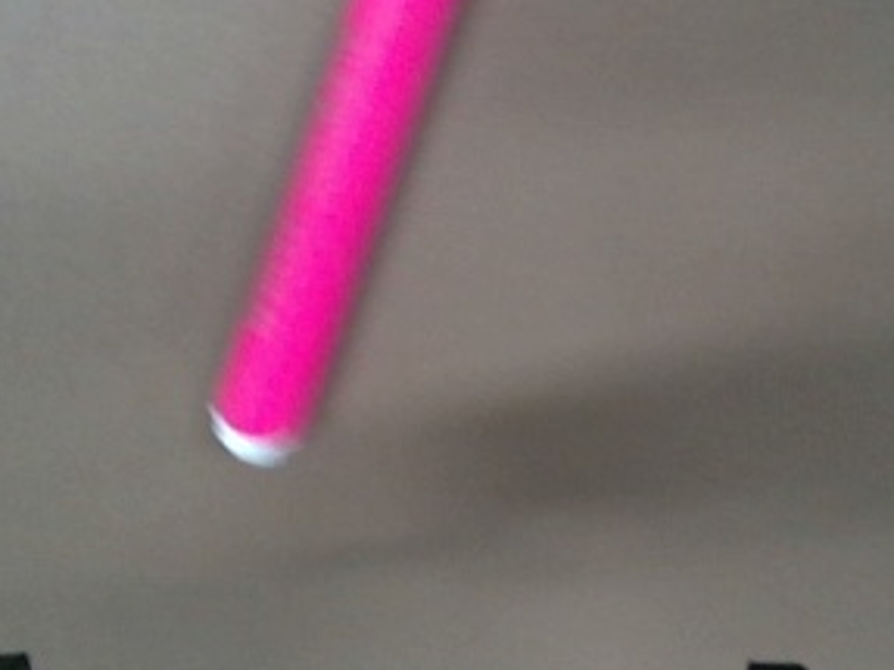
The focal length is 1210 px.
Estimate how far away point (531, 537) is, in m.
0.235
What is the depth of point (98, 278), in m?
0.223
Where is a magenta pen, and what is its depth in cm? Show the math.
Position in the image: (366, 110)
Opposite edges: (331, 60), (431, 94)
Span in pixels = √((431 - 331)² + (94 - 60)²) = 106 px
Real span ≈ 1.8 cm
Depth = focal length · real span / span in pixels = 1210 · 1.8 / 106 = 20.5 cm
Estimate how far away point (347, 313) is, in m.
0.223
